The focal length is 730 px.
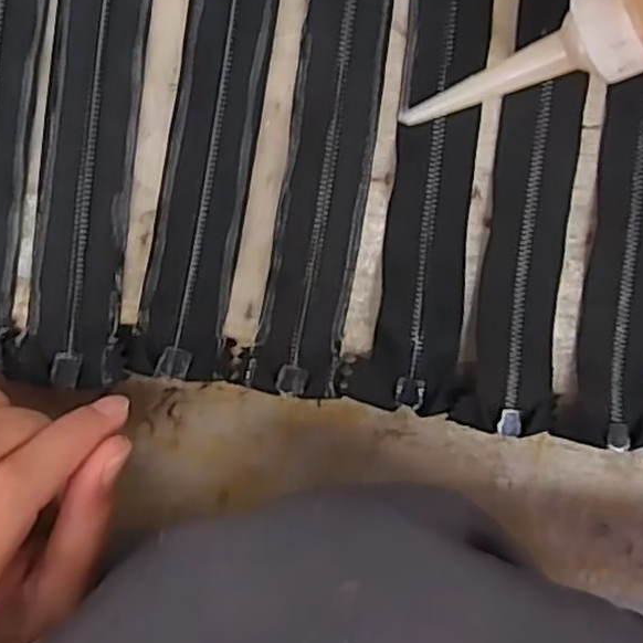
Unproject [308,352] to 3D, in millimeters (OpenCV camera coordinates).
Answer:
(-5, 9, 271)

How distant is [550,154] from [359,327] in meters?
0.097

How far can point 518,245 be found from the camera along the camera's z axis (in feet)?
0.909

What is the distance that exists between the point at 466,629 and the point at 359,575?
28 millimetres

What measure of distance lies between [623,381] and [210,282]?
6.41 inches

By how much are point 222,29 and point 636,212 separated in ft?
0.561

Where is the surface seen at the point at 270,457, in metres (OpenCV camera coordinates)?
(-0.020, 0.047, 0.282)

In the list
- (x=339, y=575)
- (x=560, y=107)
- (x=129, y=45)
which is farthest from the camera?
(x=560, y=107)

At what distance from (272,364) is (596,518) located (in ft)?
0.475

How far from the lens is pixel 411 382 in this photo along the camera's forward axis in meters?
0.277

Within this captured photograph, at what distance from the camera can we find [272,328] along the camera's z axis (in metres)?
0.270

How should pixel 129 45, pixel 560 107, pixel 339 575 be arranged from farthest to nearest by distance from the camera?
pixel 560 107 → pixel 129 45 → pixel 339 575

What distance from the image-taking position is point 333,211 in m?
0.262

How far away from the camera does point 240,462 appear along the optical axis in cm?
28.2

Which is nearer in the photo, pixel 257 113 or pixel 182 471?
pixel 257 113

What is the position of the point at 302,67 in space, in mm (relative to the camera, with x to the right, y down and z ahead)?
(-7, -91, 246)

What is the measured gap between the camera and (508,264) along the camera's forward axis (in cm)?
27.8

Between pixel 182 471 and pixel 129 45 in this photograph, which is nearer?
pixel 129 45

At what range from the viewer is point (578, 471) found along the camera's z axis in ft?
1.007

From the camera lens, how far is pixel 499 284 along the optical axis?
0.279 m

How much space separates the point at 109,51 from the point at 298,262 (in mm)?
101

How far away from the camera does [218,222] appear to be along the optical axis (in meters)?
0.257
